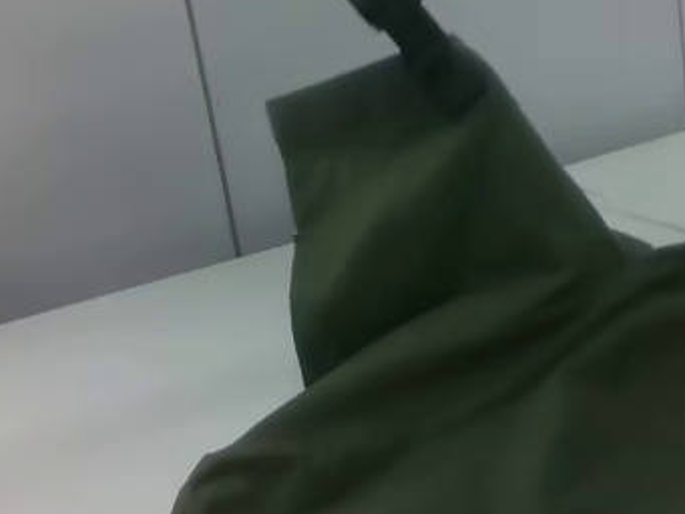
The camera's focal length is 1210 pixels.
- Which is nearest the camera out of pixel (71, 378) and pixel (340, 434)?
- Pixel (340, 434)
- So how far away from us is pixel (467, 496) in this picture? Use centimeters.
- Approximately 46 centimeters
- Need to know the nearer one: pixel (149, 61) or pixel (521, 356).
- Pixel (521, 356)
